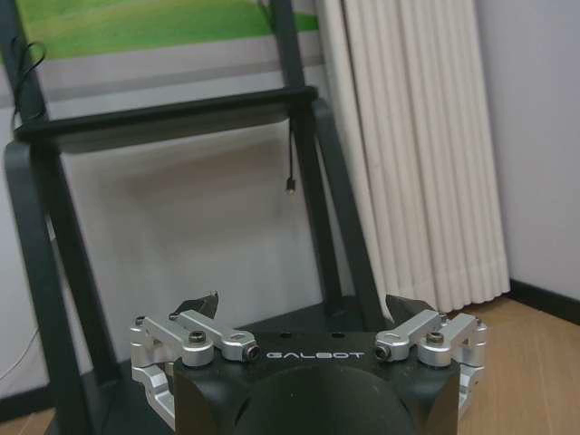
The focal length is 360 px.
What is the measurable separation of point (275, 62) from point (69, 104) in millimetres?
483

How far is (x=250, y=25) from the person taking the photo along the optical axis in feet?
2.773

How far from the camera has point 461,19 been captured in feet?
2.650

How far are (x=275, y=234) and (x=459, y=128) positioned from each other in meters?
0.515

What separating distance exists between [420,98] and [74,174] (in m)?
0.807

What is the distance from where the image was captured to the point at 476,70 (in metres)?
0.829

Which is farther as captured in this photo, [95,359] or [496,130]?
[496,130]

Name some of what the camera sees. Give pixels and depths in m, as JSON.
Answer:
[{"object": "black stand", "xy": [308, 319], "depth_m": 0.858}]

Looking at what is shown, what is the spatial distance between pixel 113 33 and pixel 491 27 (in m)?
0.864

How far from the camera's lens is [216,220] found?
0.882 meters

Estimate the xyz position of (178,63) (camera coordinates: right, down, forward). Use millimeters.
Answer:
(-248, -365, 818)

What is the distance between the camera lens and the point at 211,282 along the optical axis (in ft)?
2.938

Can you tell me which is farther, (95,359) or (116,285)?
(116,285)

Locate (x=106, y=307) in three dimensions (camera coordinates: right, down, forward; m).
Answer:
(-0.429, 0.208, 0.841)

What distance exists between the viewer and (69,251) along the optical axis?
0.680 m

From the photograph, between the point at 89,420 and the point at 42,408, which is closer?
the point at 89,420

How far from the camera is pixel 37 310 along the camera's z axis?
1.751 ft

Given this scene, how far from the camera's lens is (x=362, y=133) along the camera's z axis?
2.627 feet
